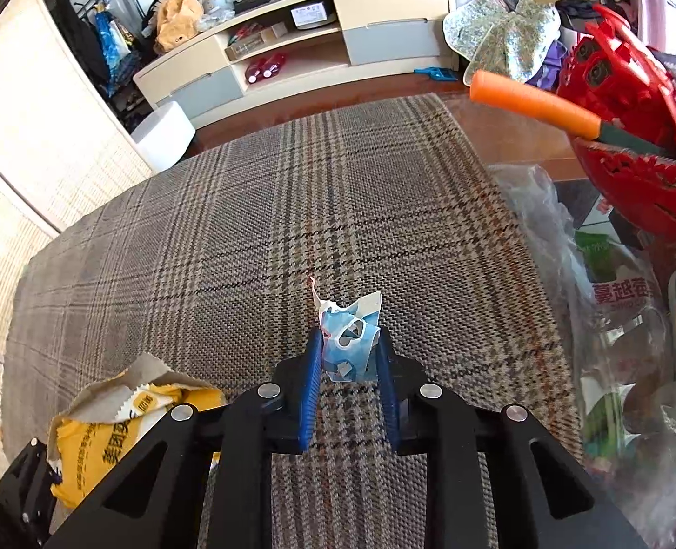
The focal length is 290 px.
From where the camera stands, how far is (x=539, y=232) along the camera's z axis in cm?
23.2

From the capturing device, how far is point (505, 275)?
0.14 m

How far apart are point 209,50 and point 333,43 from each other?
618mm

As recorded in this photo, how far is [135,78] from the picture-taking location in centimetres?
86.6

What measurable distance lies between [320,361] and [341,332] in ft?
0.06

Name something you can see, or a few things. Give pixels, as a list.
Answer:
- red openwork plastic basket (649, 185)
- clear plastic bag (617, 334)

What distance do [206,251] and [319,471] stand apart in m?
0.18

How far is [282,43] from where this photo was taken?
0.92 m

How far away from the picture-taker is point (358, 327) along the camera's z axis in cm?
11.9

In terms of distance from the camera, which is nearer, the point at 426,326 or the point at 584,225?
the point at 426,326

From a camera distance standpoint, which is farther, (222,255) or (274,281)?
(222,255)

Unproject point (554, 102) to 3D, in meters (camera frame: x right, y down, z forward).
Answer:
(0.130, -0.104, 0.111)

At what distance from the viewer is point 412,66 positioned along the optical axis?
97.9cm

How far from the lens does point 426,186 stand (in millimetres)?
190

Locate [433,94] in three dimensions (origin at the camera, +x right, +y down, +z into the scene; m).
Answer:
(0.097, -0.185, 0.241)

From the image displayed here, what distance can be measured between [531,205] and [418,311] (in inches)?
7.88

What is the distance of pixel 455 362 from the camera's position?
0.437ft

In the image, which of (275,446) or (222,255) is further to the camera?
(222,255)
